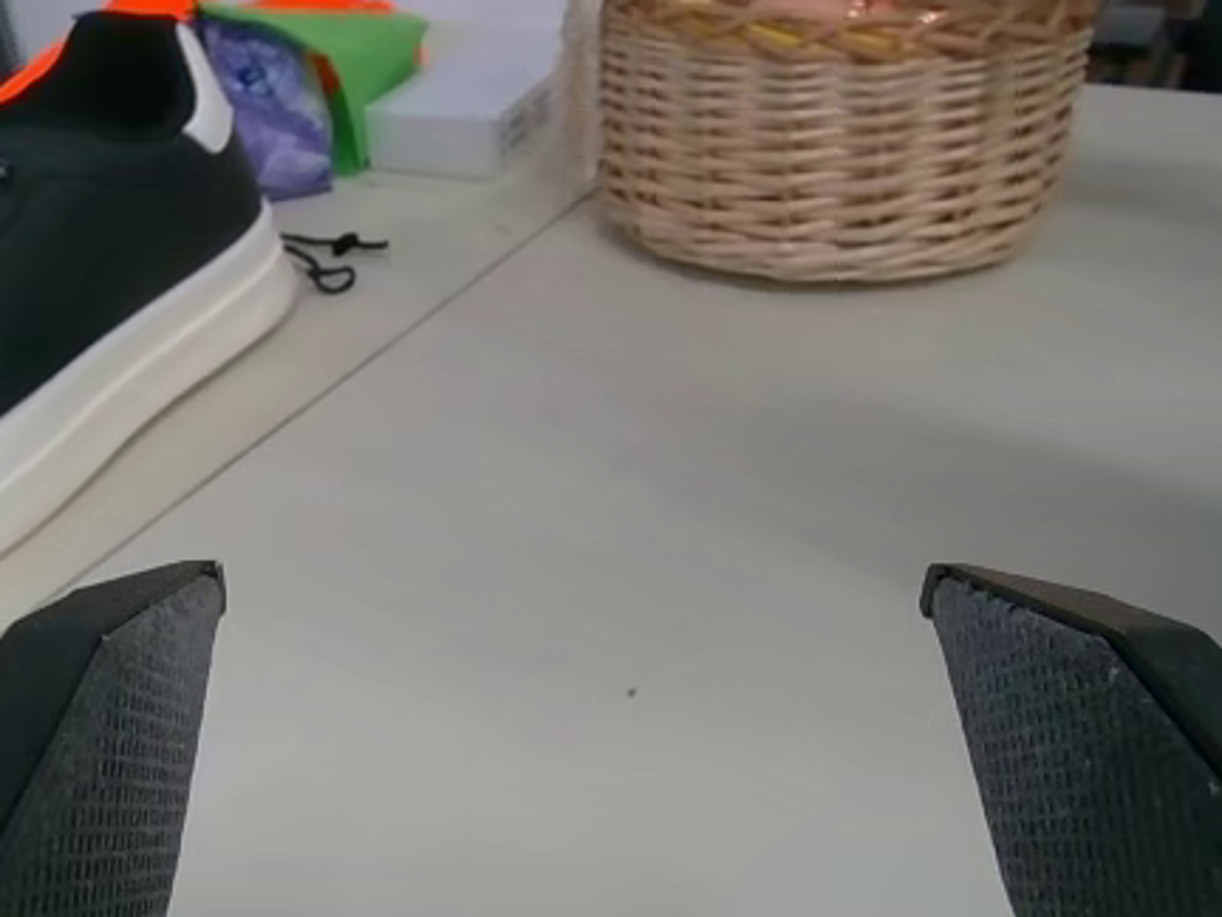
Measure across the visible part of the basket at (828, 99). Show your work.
Real size ≈ 18.4 cm
Opposite edges: (600, 126), (1084, 70)
Size in pixels = √((1084 − 600)² + (126 − 70)²) = 487 px
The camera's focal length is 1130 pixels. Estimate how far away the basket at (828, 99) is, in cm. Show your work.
Depth = focal length × real size / size in pixels = 1130 × 18.4 / 487 = 42.7 cm
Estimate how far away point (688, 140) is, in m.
0.434
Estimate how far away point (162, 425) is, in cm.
37.8
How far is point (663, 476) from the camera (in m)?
0.340
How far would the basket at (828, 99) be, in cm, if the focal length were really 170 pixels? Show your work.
Depth = focal length × real size / size in pixels = 170 × 18.4 / 487 = 6.4 cm
